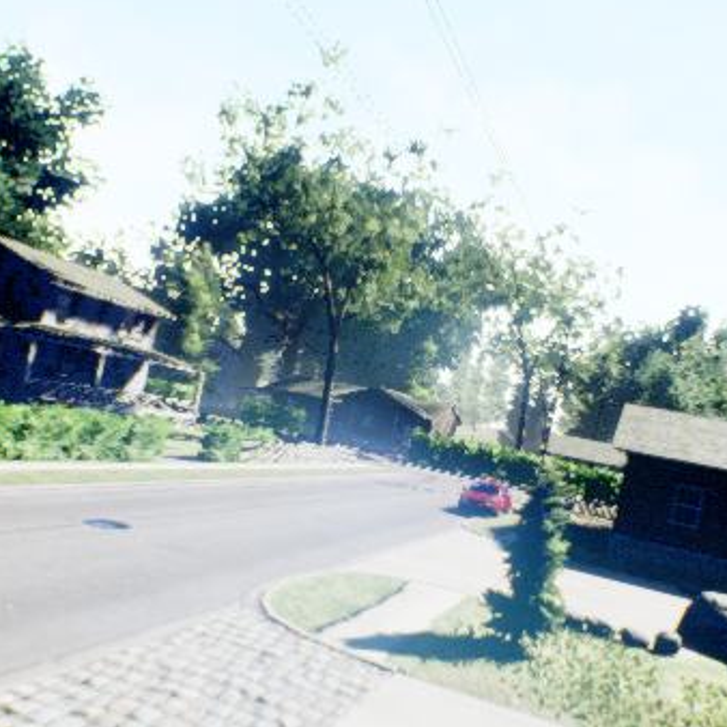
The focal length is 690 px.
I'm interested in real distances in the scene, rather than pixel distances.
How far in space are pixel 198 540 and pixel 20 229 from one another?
168ft

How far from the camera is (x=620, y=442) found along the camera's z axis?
26.3m

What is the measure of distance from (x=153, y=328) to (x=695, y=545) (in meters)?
42.2

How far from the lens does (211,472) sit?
29445 mm

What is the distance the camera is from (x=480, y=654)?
1187cm

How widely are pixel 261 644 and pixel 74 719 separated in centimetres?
356

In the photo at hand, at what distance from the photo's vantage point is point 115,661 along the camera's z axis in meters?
9.11

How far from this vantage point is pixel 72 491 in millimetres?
20356

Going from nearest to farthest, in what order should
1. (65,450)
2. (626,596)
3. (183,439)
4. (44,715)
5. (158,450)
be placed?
(44,715) → (626,596) → (65,450) → (158,450) → (183,439)

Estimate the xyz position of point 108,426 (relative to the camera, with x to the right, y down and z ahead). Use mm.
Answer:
(-9383, 2501, 26512)

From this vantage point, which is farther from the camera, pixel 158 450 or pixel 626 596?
pixel 158 450

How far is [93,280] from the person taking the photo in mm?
51020

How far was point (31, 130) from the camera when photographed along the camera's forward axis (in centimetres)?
6156

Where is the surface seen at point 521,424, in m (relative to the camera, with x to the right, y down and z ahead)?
(17.20, 6.84, 72.71)

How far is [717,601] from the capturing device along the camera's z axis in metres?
15.4

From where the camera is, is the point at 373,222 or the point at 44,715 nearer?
the point at 44,715

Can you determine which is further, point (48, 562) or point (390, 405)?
point (390, 405)

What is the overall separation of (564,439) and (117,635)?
71613 millimetres

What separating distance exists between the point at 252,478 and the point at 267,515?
7.87 m

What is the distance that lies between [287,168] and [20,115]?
3188 centimetres

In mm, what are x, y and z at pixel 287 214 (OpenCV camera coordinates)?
(-4609, -9168, 44916)

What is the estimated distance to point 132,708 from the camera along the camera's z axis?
779cm

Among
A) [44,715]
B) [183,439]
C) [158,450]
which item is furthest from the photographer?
[183,439]
